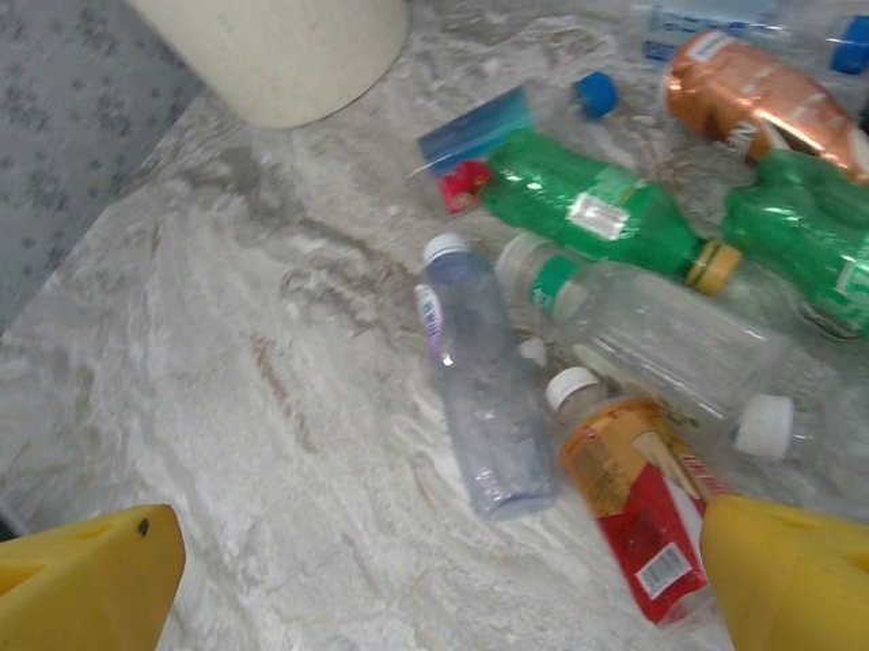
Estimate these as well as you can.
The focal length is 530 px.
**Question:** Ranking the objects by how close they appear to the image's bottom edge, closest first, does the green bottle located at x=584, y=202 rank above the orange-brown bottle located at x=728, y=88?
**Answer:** yes

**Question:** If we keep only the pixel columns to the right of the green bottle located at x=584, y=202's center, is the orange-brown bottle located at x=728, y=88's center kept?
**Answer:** yes

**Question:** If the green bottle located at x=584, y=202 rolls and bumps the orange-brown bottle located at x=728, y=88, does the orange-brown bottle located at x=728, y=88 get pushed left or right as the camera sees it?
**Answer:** right

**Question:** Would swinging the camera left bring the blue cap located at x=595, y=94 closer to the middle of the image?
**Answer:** no

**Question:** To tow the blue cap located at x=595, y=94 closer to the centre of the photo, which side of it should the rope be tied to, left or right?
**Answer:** left

